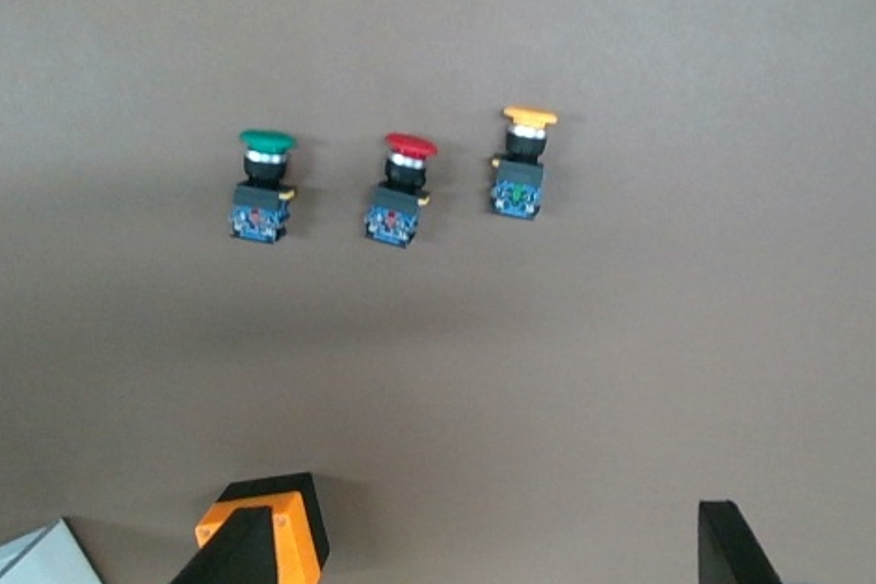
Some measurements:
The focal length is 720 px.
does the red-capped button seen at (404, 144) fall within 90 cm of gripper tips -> Yes
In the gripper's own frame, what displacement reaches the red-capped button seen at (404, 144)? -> 7.8 cm left, 9.7 cm up, 35.9 cm forward
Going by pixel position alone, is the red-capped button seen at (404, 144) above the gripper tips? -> Yes
